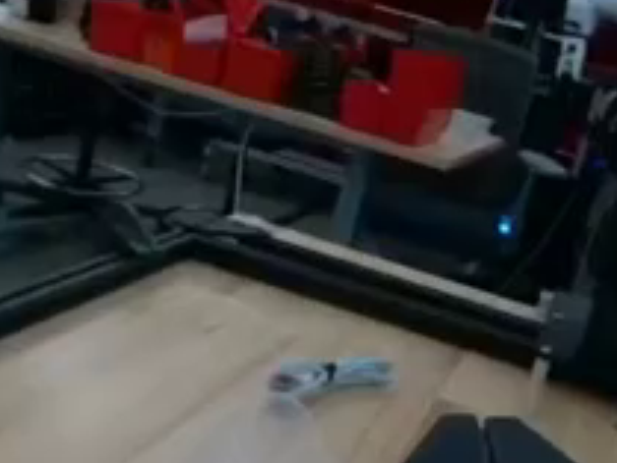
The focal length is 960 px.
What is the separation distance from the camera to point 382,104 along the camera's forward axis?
2229 millimetres

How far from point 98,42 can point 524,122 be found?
3.798ft

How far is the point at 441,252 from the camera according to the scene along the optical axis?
2.862 meters

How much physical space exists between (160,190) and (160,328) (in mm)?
3201

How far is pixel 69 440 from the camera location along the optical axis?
0.483m

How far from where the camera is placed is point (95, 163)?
12.875ft

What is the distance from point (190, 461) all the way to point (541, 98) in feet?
8.229

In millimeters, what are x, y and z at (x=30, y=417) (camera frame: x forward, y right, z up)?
(500, -141, -96)

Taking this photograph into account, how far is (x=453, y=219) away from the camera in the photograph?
283.1cm

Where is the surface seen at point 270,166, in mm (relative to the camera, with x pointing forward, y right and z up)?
(3895, -141, 253)

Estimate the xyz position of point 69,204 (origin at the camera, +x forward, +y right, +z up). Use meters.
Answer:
(3.500, -0.833, 0.086)

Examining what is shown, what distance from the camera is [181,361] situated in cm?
61.0

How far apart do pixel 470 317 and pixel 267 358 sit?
224mm

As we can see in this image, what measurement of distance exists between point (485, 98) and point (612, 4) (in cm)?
51.6

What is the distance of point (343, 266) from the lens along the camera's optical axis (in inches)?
33.12

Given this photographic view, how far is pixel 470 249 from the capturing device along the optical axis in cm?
286.9

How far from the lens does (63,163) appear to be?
12.611 ft
